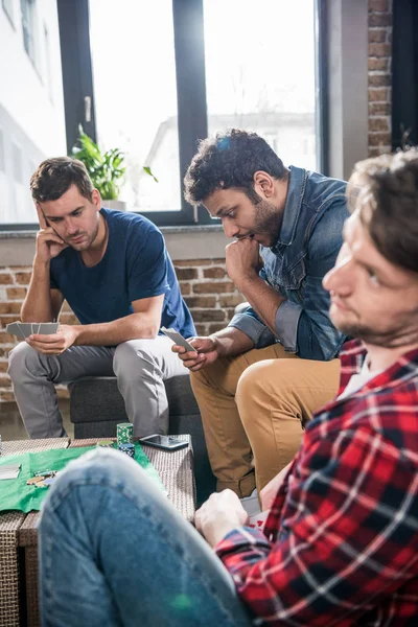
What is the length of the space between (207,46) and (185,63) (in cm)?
17

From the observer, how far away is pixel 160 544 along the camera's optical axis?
0.68 metres

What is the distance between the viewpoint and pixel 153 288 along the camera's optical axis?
234cm

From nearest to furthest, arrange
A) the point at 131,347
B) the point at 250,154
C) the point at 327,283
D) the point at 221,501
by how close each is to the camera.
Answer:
1. the point at 327,283
2. the point at 221,501
3. the point at 250,154
4. the point at 131,347

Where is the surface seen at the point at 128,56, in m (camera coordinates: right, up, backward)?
(-0.47, 1.49, -3.44)

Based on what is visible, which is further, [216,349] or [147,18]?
[147,18]

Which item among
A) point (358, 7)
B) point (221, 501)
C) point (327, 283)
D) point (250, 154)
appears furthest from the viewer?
point (358, 7)

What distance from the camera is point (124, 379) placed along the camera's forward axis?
2154mm

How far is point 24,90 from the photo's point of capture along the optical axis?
346 centimetres

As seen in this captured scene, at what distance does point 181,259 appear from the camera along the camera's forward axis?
337cm

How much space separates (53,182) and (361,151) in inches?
72.1

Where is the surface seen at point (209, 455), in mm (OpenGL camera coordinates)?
(2, -503, -2100)

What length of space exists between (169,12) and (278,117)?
34.0 inches

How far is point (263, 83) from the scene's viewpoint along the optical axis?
11.7ft

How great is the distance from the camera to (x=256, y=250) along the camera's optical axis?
6.44 ft

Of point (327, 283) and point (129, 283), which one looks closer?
point (327, 283)

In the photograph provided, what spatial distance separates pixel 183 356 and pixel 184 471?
0.52 metres

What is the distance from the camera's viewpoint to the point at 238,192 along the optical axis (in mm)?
1822

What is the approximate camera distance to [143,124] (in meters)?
3.53

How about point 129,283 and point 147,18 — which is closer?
point 129,283

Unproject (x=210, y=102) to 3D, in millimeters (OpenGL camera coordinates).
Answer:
(9, 1247, -3504)

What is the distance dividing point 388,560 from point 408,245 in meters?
0.33

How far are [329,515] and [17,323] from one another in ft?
5.56
